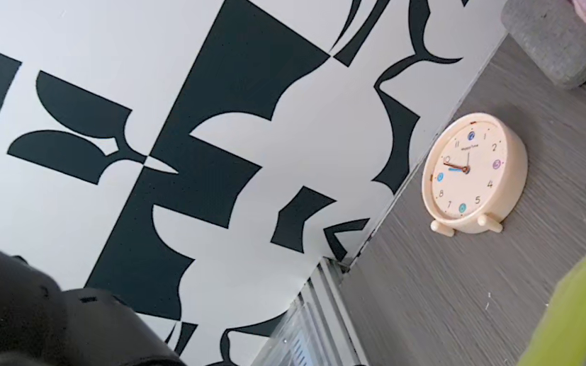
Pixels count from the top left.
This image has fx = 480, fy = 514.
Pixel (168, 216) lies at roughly 65.5 cm from the camera.
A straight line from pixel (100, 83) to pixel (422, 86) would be 37.9 cm long.
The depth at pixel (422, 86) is 64.2 cm.
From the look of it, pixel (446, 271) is 51.8 cm from the camera.
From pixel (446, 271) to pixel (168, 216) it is 35.4 cm.
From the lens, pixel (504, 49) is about 54.7 cm away.
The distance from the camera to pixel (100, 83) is 56.3 cm.
